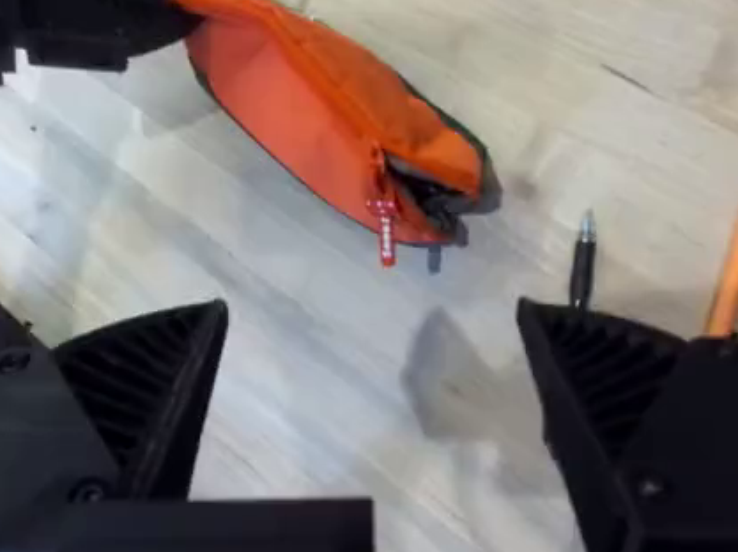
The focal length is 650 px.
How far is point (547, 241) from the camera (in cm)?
38.5
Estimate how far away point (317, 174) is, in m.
0.372
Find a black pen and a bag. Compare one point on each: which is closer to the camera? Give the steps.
Black pen: pixel (581, 278), depth ≈ 36.8 cm
Bag: pixel (377, 151), depth ≈ 32.6 cm
Depths: 32.6 < 36.8
Closer to the camera: bag
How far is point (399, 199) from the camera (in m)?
0.334
